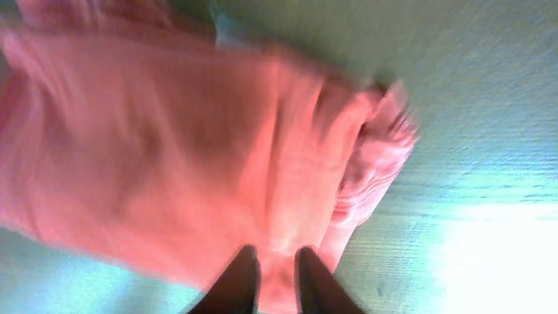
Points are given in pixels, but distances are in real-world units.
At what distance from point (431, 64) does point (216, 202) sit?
0.140 metres

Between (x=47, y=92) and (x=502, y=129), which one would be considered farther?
(x=47, y=92)

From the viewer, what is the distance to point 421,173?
16.2cm

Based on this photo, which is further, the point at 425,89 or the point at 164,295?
the point at 164,295

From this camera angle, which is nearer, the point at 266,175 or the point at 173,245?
the point at 266,175

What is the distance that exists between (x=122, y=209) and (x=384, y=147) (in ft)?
0.551

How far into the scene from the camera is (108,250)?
0.660ft

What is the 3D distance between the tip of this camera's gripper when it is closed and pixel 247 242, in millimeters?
80

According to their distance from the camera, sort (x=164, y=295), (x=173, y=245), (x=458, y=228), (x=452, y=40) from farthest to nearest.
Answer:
(x=164, y=295) → (x=173, y=245) → (x=458, y=228) → (x=452, y=40)

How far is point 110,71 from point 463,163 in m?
0.210

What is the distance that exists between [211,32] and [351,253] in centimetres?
16.6

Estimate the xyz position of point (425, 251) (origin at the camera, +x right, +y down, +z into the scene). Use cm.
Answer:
(9.3, 5.9, 17.4)

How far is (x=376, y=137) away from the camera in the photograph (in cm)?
14.7

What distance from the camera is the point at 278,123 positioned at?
14.5 centimetres

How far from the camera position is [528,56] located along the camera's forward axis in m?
0.134

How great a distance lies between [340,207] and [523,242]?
0.346ft

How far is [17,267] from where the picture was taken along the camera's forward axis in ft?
0.952

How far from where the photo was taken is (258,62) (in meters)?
0.146

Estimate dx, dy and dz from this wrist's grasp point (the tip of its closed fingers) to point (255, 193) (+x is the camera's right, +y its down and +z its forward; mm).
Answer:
(-12, -14, 63)

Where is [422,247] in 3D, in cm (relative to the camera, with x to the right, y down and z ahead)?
(9.0, 5.6, 17.4)

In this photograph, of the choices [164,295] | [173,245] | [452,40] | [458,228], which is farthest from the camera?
[164,295]

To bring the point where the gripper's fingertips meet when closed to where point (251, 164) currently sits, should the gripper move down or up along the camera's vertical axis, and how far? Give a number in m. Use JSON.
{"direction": "up", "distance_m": 0.030}

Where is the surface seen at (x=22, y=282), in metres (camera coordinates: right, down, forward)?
(-0.268, 0.133, 0.296)

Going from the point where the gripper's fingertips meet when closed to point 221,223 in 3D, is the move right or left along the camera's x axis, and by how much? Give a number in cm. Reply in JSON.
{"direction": "left", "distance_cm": 3.3}

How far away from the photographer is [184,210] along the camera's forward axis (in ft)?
0.575

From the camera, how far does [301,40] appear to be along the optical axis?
6.27 inches

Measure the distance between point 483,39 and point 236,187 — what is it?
14.7 centimetres
